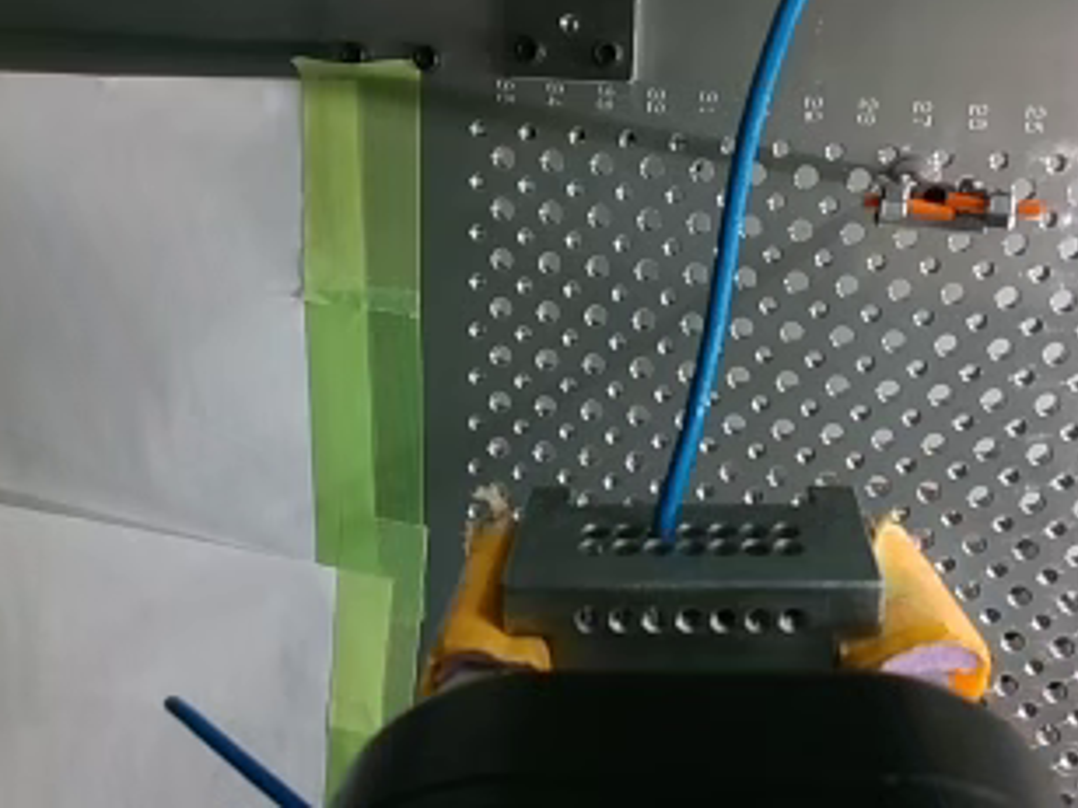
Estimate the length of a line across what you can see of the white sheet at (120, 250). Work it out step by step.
True size ≈ 19.5 cm
Opposite edges: (120, 82), (120, 519)
Size in pixels = 519 - 82 = 437 px
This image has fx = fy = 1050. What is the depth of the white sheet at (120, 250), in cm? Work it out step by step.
Depth = focal length · true size / size in pixels = 1050 · 19.5 / 437 = 46.9 cm
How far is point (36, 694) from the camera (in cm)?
53.0
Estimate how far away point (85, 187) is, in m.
0.451
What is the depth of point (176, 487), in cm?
48.0
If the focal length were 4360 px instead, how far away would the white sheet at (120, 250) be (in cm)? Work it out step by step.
Depth = focal length · true size / size in pixels = 4360 · 19.5 / 437 = 194.6 cm
